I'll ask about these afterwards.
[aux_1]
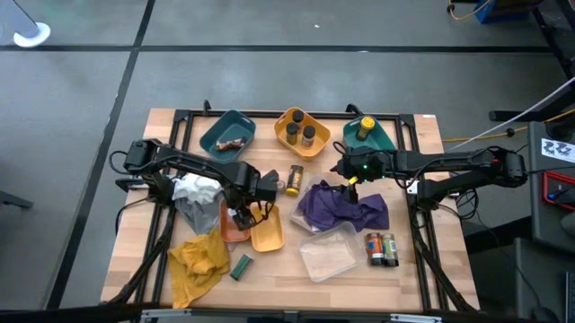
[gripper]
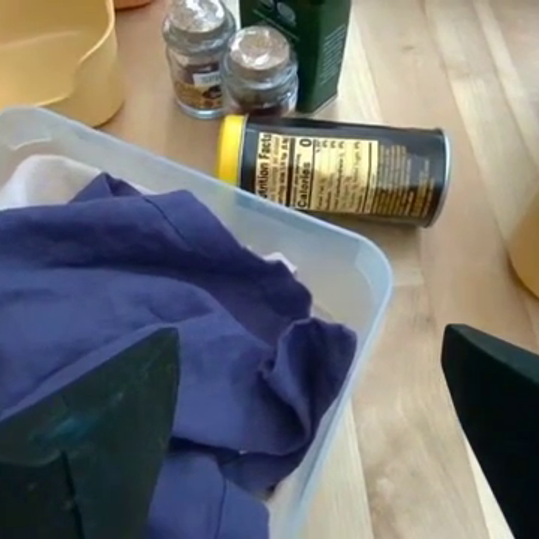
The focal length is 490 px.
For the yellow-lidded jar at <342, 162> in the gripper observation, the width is 45 millimeters.
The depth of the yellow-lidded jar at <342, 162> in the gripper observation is 227 millimeters.
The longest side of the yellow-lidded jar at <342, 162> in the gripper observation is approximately 107 millimeters.
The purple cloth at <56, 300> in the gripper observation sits 171 millimeters from the camera.
